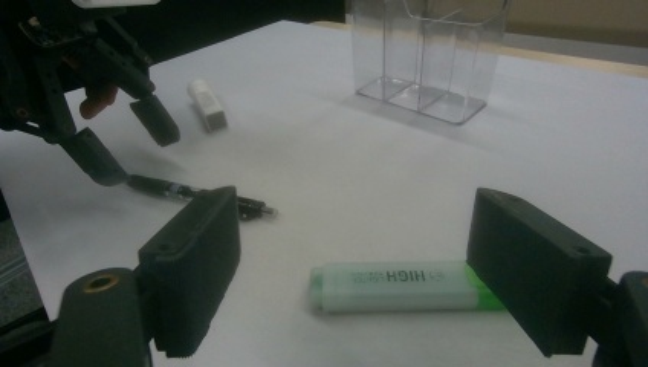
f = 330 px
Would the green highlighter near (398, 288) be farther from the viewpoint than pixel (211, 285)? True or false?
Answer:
True
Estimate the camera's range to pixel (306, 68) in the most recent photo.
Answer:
It's 44.6 cm away.
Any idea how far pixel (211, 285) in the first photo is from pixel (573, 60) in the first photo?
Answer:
My estimate is 53.8 cm.
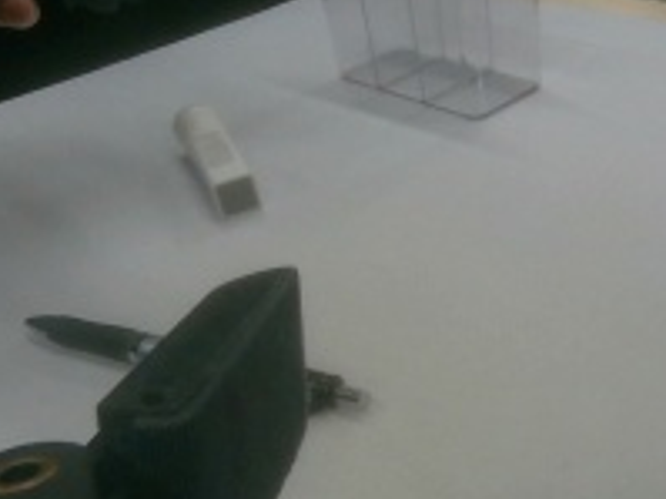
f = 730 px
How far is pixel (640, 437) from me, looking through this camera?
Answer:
Roughly 20.4 cm.
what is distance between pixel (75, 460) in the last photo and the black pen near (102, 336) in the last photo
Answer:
Just about 22.7 cm.
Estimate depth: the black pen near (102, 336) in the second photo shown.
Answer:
Roughly 28.9 cm.
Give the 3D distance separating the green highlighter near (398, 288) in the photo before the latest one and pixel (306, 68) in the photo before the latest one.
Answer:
Best guess: 35.6 cm.
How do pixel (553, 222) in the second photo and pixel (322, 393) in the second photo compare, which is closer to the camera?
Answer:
Pixel (322, 393) in the second photo is closer to the camera.
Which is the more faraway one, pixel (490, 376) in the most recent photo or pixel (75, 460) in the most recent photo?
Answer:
The farther one is pixel (490, 376) in the most recent photo.
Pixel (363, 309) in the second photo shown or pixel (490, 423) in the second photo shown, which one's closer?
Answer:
Closer: pixel (490, 423) in the second photo shown
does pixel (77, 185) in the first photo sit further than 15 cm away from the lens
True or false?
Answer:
True
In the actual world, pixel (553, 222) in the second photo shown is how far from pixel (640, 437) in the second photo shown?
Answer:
Around 12.1 cm.
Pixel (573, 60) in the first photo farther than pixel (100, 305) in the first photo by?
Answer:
It's 37.9 cm farther away.
